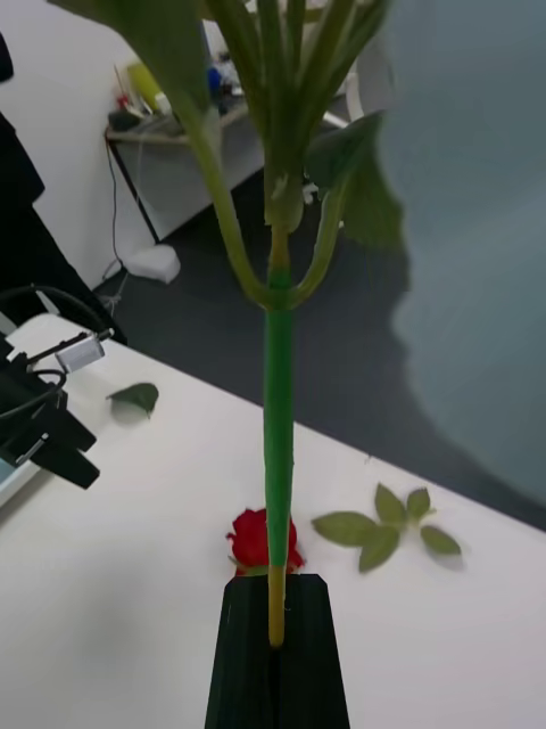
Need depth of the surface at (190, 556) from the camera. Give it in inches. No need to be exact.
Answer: 22 inches.
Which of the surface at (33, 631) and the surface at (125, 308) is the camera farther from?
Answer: The surface at (125, 308).
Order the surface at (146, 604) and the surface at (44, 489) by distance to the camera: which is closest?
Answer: The surface at (146, 604).
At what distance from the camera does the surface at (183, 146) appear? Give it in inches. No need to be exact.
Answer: 104 inches.
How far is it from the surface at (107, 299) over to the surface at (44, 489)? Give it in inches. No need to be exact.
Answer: 76 inches.
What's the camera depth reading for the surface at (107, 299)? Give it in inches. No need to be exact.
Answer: 97 inches.
